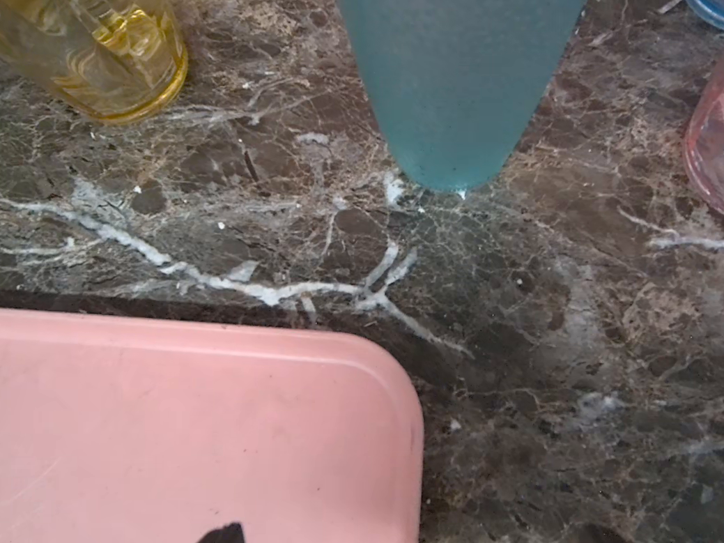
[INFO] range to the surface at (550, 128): 0.21 m
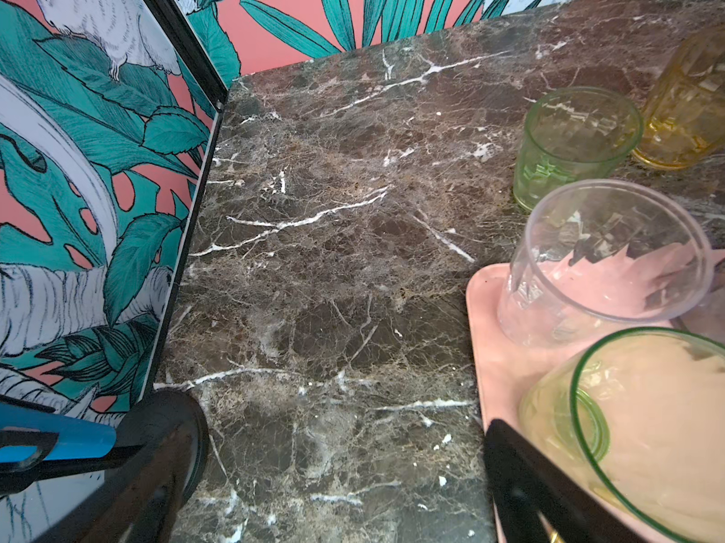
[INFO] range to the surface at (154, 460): 0.07 m
